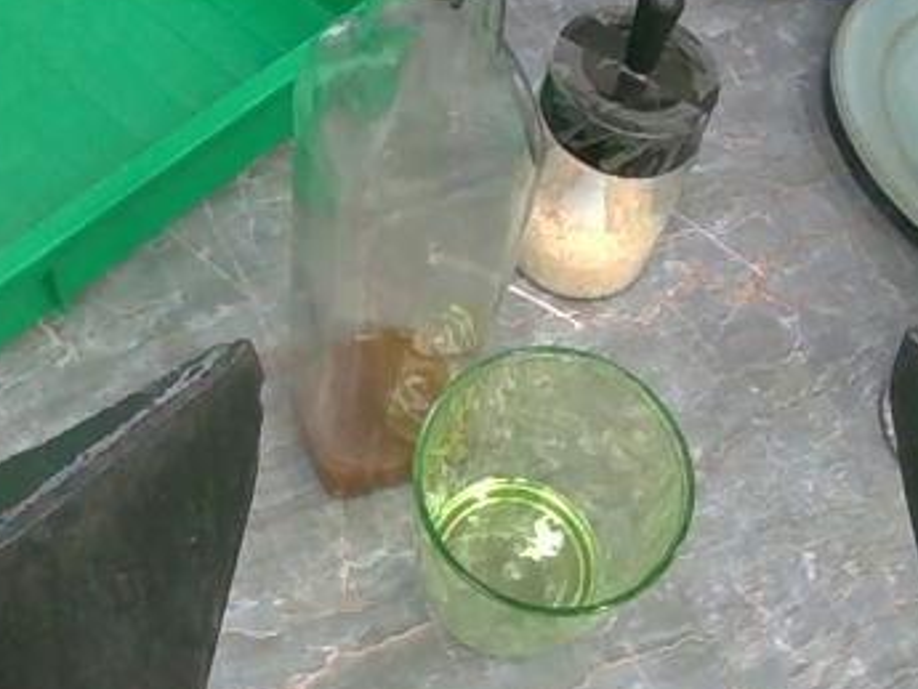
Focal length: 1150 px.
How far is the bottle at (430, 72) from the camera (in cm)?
27.4
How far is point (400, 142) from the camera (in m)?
0.262
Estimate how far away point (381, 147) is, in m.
0.263
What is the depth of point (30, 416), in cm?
40.0
